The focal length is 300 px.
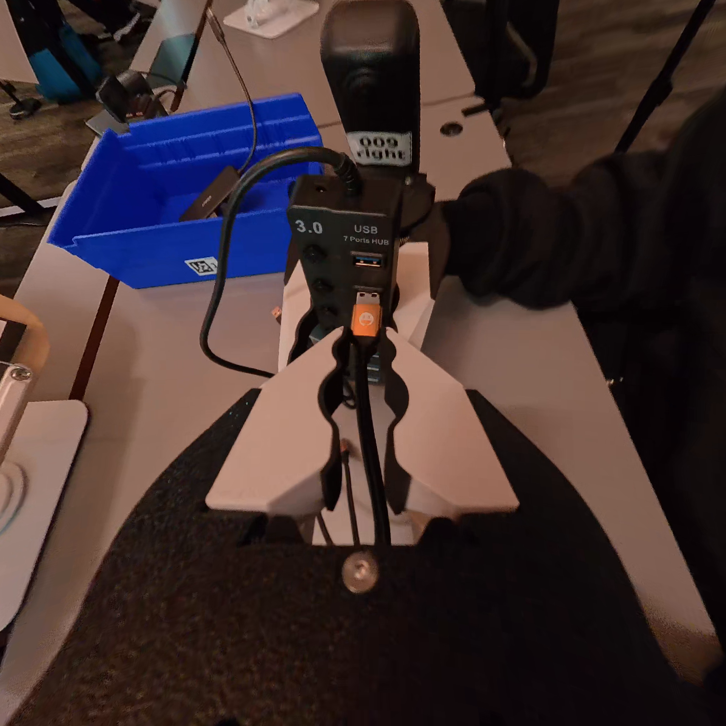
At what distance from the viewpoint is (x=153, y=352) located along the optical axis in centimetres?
38.6

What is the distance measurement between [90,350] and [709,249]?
663 millimetres

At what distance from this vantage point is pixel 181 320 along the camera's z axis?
0.400 metres

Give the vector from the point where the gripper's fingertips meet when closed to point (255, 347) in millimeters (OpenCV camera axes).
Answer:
(-129, -4, 214)

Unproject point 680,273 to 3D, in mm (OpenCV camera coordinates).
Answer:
(290, -81, 278)

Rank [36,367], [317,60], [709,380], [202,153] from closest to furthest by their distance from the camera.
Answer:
1. [709,380]
2. [36,367]
3. [202,153]
4. [317,60]

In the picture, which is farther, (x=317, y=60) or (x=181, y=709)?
(x=317, y=60)

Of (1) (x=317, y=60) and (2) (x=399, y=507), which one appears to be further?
(1) (x=317, y=60)

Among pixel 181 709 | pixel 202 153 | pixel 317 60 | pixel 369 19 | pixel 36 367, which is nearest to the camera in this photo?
pixel 181 709

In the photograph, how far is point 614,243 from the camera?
0.287 m

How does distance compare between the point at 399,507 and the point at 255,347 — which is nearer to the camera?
the point at 399,507

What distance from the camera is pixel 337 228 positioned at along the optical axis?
0.125 m

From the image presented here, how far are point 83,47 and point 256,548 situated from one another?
3.923m

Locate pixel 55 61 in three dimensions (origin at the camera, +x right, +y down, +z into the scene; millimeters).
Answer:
(-2198, -2149, 2174)

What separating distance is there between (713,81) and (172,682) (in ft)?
9.023

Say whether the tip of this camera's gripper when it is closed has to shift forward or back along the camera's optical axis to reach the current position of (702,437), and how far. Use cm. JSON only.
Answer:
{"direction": "forward", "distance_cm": 8.6}

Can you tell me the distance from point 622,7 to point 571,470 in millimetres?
3211

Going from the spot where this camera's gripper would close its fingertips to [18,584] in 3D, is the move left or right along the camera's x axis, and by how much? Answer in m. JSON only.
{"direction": "left", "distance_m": 0.331}

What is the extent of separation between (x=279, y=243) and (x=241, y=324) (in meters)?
0.111

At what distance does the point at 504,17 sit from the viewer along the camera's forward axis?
747mm

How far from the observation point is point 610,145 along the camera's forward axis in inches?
57.12

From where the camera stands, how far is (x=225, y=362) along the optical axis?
0.887ft

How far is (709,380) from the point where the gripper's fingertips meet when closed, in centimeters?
28.4

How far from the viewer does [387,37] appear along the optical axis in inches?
5.20

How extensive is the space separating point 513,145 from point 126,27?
3.276 m

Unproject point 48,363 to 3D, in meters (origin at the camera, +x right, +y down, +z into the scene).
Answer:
(-0.416, 0.000, 0.403)

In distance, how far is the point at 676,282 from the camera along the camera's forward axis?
286mm
